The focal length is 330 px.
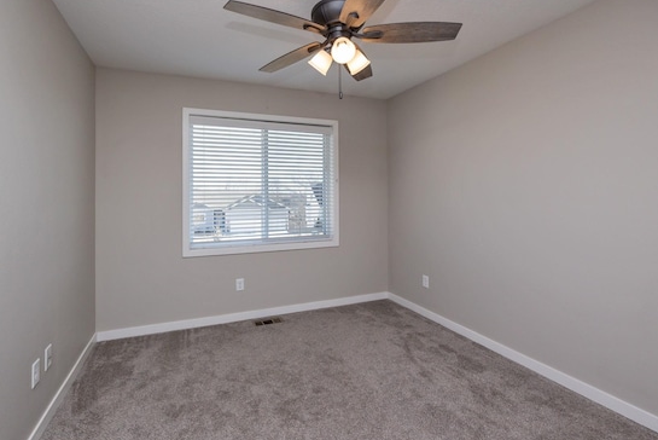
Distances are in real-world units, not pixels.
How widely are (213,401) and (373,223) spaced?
8.72 ft

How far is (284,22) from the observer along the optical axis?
1596mm

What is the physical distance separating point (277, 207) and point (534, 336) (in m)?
2.57

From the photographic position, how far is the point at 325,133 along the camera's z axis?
12.5 ft

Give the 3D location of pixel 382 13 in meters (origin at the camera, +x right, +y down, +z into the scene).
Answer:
(0.34, -1.33, 2.15)

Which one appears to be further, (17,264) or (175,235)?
(175,235)

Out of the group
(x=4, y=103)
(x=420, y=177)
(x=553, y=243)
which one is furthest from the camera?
(x=420, y=177)

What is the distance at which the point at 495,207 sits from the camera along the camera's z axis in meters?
2.82

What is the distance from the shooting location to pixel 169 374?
2318 millimetres

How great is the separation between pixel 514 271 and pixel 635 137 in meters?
1.15

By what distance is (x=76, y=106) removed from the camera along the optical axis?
229 centimetres

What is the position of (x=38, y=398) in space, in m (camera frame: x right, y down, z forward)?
(-1.57, 0.96, 1.65)

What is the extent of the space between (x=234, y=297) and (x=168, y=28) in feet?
8.01

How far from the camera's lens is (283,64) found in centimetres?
199

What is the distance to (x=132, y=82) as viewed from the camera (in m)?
2.92

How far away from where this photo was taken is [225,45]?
2514 mm

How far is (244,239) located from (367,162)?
174 cm

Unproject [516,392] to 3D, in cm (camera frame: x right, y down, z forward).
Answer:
(123, 114, 223)

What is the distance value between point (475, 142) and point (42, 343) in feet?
11.3

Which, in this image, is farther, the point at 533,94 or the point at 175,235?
the point at 175,235

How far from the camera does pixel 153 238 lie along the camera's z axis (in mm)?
3027

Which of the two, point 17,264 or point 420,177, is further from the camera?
point 420,177

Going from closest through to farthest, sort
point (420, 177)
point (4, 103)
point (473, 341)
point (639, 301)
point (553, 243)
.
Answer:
1. point (4, 103)
2. point (639, 301)
3. point (553, 243)
4. point (473, 341)
5. point (420, 177)
